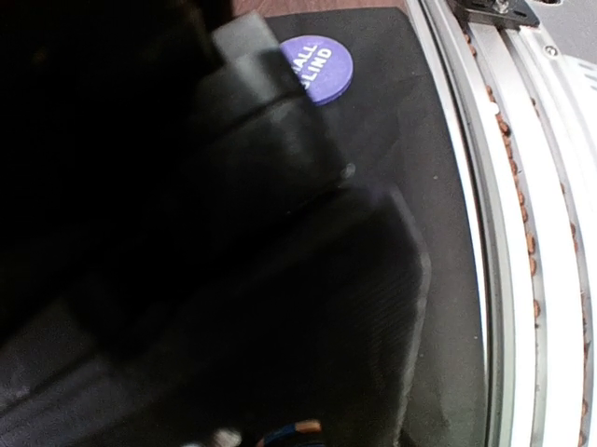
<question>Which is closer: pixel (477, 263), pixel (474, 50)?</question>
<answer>pixel (477, 263)</answer>
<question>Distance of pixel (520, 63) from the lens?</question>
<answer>121 mm</answer>
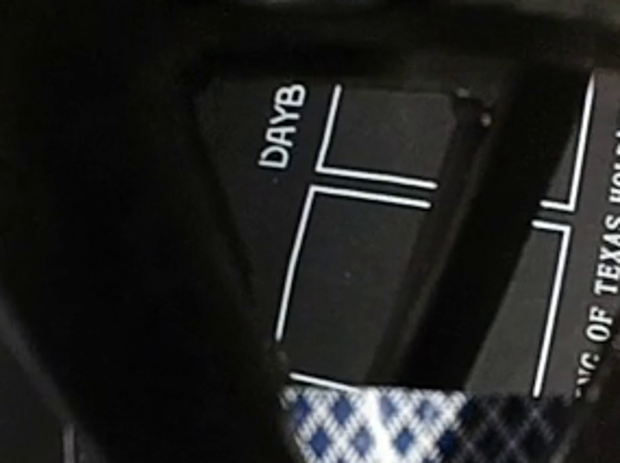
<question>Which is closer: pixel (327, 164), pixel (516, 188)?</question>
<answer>pixel (516, 188)</answer>
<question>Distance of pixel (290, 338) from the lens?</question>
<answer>264 mm</answer>
